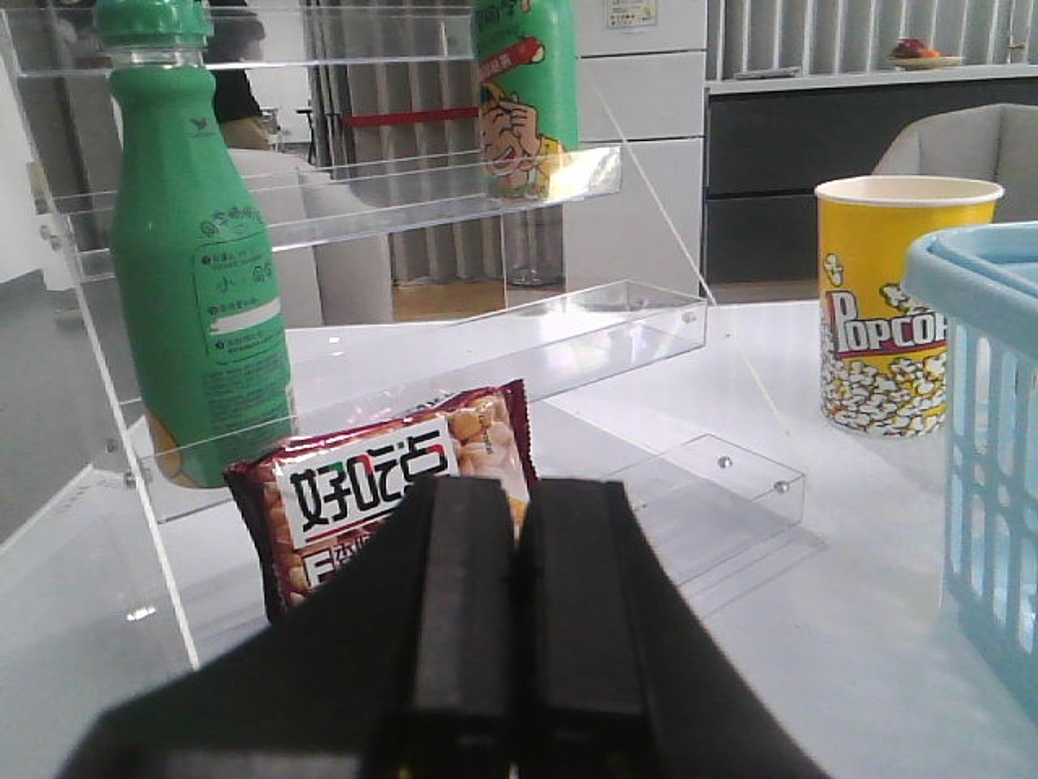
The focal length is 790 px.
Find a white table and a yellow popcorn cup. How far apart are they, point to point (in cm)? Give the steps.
White table: pixel (844, 635), depth: about 39.5 cm
Yellow popcorn cup: pixel (891, 310), depth: about 55.2 cm
Difference in the image plane: about 19.4 cm
Depth difference = 55.2 - 39.5 = 15.7 cm
Straight-line distance = sqrt(difference in the image plane^2 + depth difference^2) = sqrt(19.4^2 + 15.7^2) = 25.0 cm
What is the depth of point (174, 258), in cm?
32.7
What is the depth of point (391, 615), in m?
0.079
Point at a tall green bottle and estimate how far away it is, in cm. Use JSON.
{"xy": [187, 262], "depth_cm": 32.8}
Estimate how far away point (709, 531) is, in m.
0.489
